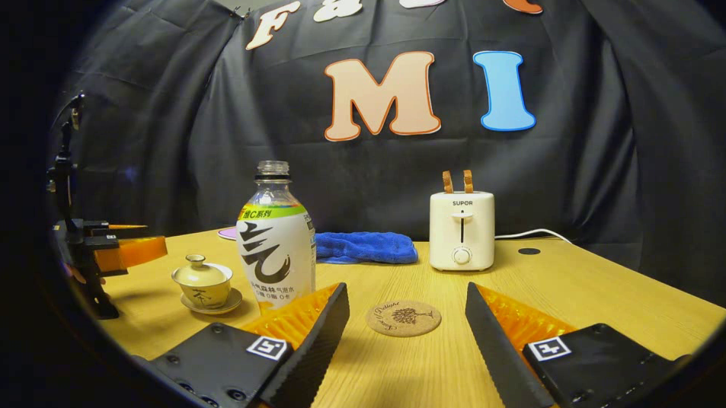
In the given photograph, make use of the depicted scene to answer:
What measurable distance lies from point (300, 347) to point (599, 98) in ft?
2.928

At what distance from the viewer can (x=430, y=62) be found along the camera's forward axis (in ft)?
2.162

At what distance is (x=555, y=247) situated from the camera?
1.615 feet

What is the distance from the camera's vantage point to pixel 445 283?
39.9 cm

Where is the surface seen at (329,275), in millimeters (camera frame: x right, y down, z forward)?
(-70, 161, 464)

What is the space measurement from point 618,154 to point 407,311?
74.2cm

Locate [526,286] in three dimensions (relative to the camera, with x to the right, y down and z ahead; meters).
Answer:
(0.263, 0.169, 0.326)

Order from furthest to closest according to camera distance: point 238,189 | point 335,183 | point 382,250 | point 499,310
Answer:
1. point 238,189
2. point 335,183
3. point 382,250
4. point 499,310

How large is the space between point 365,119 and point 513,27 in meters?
0.665

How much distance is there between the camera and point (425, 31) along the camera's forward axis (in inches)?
25.50

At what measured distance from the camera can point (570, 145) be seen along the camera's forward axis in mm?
497

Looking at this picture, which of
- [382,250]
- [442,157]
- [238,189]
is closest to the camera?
[382,250]

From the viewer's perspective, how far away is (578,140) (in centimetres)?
48.1

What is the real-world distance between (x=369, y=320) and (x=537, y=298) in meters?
0.249

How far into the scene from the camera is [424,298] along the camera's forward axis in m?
0.350

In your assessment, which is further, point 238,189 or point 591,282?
point 238,189

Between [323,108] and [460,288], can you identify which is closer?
[460,288]

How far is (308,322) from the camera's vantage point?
103 millimetres

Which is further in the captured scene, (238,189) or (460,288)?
(238,189)

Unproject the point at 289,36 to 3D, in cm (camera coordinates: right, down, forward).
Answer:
(-40.5, -87.1, 87.7)

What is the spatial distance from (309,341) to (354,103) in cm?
82.1

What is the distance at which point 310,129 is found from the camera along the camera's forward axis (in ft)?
2.783

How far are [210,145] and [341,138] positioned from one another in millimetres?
789
